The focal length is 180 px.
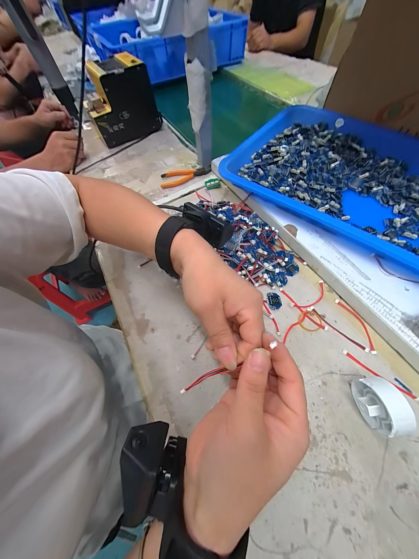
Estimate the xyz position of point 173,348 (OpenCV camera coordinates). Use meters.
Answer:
(-0.053, 0.103, 0.272)

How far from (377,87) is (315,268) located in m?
0.494

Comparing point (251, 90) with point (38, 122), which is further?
point (251, 90)

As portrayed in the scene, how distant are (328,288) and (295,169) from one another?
257 millimetres

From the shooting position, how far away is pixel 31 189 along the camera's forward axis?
188 mm

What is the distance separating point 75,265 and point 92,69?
1.814 ft

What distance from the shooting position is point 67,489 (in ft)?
0.513

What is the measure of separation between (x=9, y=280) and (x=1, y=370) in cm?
9.7

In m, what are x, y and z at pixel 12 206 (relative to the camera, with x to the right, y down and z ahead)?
(-0.183, -0.068, 0.169)

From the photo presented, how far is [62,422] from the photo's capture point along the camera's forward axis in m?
0.171

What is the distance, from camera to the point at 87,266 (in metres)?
0.644

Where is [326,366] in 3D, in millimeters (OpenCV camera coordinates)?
(162, 120, 252)

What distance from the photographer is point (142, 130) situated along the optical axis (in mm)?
577

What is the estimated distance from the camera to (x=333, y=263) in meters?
0.296

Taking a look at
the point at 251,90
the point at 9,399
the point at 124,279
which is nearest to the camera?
the point at 9,399

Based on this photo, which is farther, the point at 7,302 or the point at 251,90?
the point at 251,90

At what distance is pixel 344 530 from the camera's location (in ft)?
0.600

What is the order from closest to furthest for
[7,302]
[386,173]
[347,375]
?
[7,302] < [347,375] < [386,173]

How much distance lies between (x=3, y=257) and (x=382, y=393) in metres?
0.408

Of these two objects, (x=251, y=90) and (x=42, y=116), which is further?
(x=251, y=90)

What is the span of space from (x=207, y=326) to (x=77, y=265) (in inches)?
26.43

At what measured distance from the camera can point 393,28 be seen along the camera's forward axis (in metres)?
0.355

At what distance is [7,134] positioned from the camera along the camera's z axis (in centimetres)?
65.7
